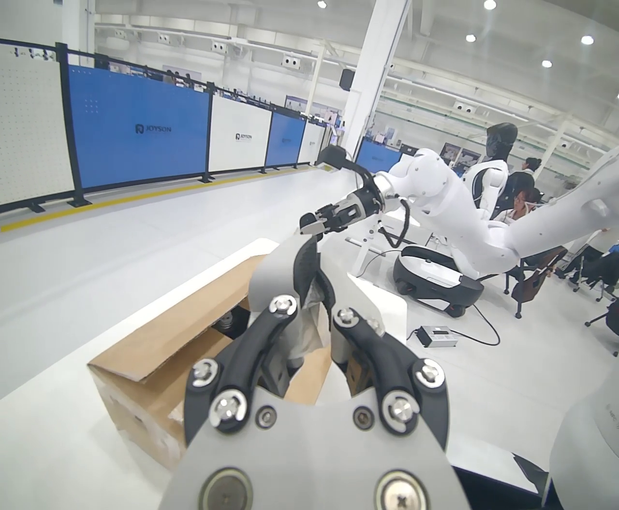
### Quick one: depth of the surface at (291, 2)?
15.4 feet

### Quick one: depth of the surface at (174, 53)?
16.3 feet

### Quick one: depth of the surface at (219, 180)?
10.4 feet

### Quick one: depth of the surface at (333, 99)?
18.8 feet

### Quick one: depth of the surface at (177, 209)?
7.1 feet

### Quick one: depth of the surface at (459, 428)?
3.7 feet

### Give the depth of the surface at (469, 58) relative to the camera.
15.3 feet

